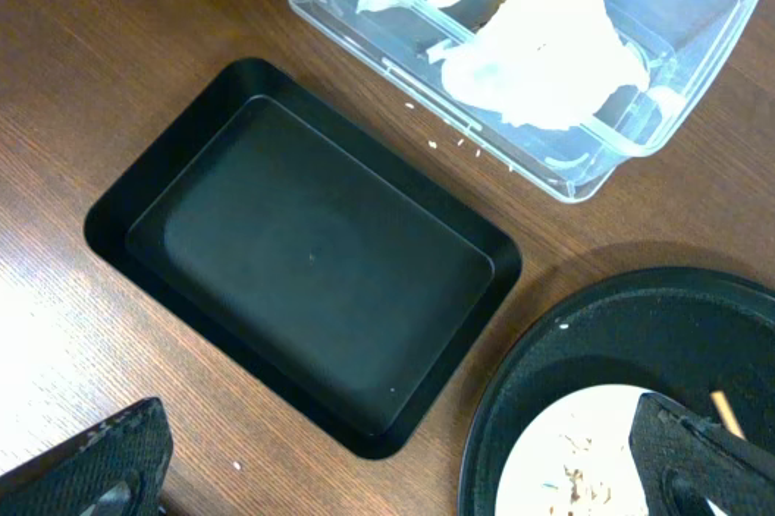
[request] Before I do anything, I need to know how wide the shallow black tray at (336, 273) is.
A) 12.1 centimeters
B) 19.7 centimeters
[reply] B
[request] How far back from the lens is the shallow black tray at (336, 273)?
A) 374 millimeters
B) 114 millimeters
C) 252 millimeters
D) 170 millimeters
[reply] A
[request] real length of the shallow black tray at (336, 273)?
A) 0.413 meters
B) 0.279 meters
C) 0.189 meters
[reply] B
